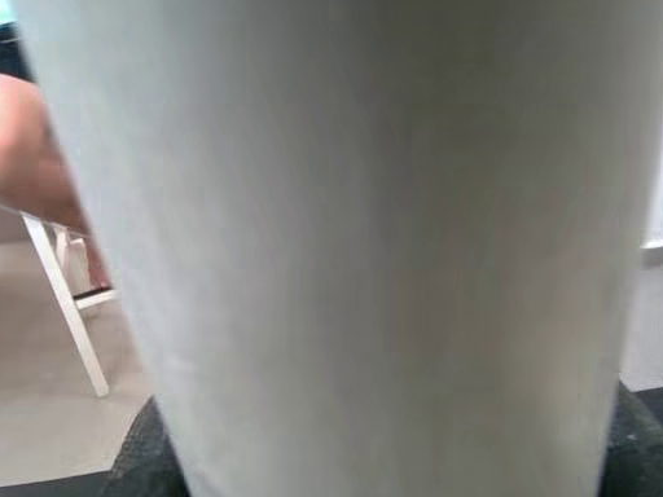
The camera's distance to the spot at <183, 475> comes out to 2.6 inches.
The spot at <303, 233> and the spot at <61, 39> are 1.1 inches apart.
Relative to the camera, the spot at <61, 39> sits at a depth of 1.9 inches.
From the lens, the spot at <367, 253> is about 1.9 inches away.
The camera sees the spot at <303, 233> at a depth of 1.9 inches.
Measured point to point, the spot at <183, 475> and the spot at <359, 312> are 1.4 inches apart.
